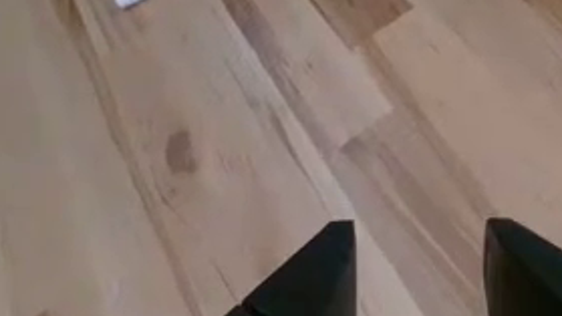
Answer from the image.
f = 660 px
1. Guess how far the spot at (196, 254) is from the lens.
around 0.337 metres
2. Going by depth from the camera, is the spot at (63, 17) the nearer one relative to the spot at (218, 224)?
no
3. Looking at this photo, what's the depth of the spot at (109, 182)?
around 0.385 metres
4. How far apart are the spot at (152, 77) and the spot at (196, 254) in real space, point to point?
around 0.129 metres
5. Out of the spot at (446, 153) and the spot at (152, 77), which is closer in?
the spot at (446, 153)
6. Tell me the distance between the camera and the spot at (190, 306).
around 0.325 metres
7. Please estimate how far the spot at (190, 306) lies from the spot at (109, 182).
around 0.099 metres
